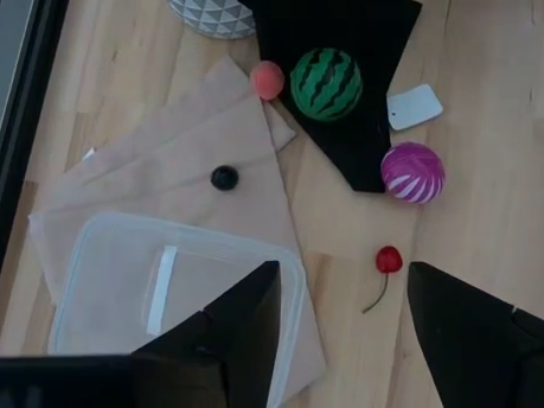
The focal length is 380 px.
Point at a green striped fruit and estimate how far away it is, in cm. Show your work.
Location: (326, 83)
Edge pixels: (309, 51), (342, 116)
Size in pixels = √((342 − 309)² + (116 − 51)²) = 73 px
Actual size ≈ 5.9 cm
Depth = focal length × actual size ÷ size in pixels = 380 × 5.9 ÷ 73 = 30.7 cm
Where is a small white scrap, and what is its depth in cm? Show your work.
Location: (414, 104)
Edge pixels: (388, 116), (436, 98)
Size in pixels = √((436 − 388)² + (116 − 98)²) = 51 px
Actual size ≈ 4.8 cm
Depth = focal length × actual size ÷ size in pixels = 380 × 4.8 ÷ 51 = 35.8 cm
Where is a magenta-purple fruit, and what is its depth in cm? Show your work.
Location: (413, 173)
Edge pixels: (381, 173), (445, 173)
Size in pixels = 445 − 381 = 64 px
Actual size ≈ 5.2 cm
Depth = focal length × actual size ÷ size in pixels = 380 × 5.2 ÷ 64 = 30.9 cm
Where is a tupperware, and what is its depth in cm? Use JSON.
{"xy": [172, 298], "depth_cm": 35.4}
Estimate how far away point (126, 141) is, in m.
0.376
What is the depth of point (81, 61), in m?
0.402
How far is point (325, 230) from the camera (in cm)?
35.3
